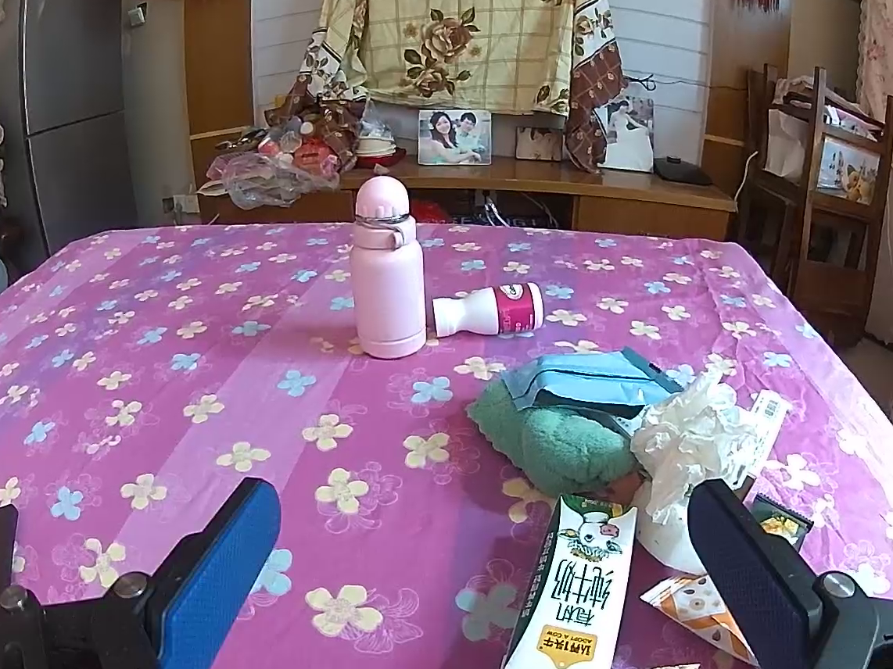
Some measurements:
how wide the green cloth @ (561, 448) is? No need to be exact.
5 cm.
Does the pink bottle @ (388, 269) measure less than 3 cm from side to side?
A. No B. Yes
A
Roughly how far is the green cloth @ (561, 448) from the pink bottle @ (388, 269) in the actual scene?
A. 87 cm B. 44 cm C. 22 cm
C
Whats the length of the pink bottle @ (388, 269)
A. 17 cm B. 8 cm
A
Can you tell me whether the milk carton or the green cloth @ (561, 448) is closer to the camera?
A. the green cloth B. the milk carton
B
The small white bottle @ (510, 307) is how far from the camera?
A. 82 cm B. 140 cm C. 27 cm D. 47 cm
D
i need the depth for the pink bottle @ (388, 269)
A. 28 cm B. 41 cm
B
